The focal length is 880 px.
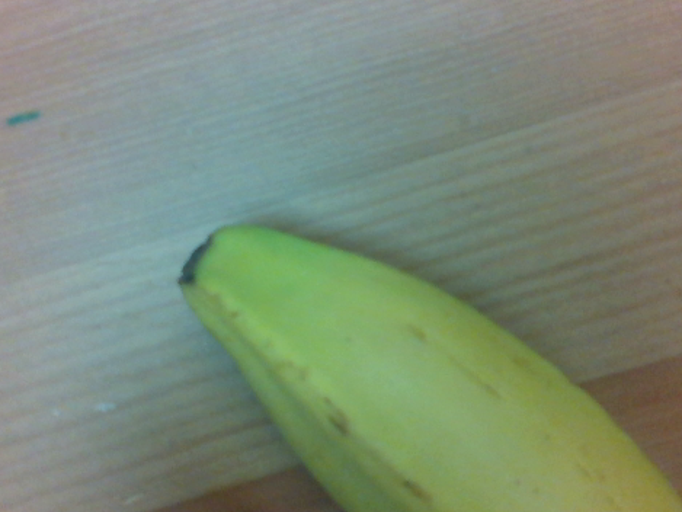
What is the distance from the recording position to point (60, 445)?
0.485 ft

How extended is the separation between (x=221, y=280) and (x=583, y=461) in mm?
54

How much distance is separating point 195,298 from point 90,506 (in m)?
0.05

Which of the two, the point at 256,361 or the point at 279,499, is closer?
the point at 256,361

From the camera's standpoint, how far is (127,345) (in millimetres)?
148

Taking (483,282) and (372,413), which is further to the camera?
(483,282)

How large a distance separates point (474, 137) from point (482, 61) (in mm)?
13

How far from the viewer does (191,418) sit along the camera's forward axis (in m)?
0.15

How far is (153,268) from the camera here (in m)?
0.15

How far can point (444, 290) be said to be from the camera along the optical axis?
0.15 m

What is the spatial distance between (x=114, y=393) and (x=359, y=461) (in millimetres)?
53

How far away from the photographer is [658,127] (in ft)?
0.49

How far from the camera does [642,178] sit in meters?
0.15

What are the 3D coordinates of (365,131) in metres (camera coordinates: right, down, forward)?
(0.004, -0.021, 0.148)

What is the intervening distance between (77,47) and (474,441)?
0.09 m

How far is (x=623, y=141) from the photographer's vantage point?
0.488 ft

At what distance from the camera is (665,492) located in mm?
120

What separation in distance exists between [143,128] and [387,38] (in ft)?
0.14

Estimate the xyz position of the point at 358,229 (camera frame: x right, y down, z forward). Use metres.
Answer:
(0.003, -0.005, 0.148)

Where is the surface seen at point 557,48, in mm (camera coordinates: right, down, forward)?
(36, -35, 149)

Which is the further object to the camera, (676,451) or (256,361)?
(676,451)
